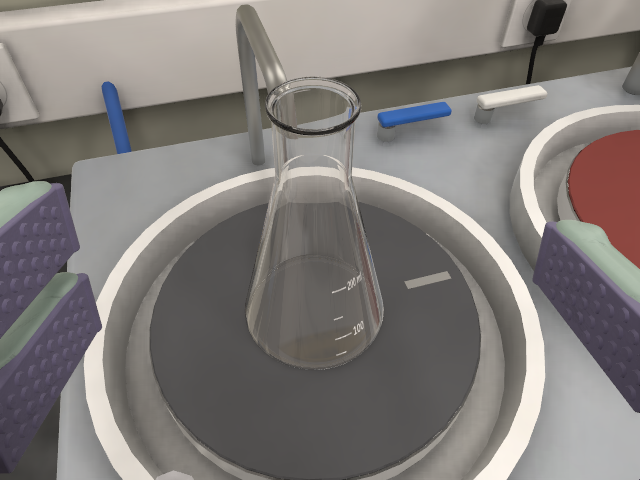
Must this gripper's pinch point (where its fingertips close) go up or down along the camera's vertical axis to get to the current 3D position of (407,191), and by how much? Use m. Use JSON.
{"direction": "up", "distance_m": 0.040}

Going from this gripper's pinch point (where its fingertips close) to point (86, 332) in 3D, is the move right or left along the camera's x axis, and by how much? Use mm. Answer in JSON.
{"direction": "left", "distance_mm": 60}

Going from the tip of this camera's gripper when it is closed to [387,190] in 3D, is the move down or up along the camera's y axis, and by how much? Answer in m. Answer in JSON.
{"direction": "up", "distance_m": 0.042}

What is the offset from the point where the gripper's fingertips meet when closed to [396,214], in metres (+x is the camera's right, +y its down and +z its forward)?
(0.062, -0.024, 0.257)

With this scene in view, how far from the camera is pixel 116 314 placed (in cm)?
30.8

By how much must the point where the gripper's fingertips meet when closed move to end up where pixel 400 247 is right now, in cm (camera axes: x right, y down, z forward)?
(5.6, 0.1, 20.4)

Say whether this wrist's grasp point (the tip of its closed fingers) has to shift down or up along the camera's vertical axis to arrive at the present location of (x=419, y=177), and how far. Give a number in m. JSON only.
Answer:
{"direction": "up", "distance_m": 0.058}

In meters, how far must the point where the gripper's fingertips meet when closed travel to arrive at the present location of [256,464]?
0.16

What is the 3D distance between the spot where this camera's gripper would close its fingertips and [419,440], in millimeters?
162

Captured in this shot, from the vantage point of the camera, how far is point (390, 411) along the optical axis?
0.857 feet

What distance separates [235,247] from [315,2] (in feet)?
1.12

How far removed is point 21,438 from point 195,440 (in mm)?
162

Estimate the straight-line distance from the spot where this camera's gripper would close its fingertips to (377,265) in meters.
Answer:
0.20

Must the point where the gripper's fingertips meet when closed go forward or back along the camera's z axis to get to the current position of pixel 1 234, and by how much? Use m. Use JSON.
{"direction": "back", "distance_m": 0.035}

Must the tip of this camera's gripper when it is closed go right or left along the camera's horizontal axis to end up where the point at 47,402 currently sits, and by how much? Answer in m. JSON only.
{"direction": "left", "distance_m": 0.060}

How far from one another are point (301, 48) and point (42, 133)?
0.33 m

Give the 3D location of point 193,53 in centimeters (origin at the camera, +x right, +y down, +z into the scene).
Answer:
(-13.9, -20.5, 54.7)

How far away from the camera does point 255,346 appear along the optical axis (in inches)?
11.27

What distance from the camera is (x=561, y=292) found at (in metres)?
0.12

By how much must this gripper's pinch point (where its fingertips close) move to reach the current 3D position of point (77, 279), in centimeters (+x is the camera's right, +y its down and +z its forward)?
(-6.2, 0.6, -0.2)
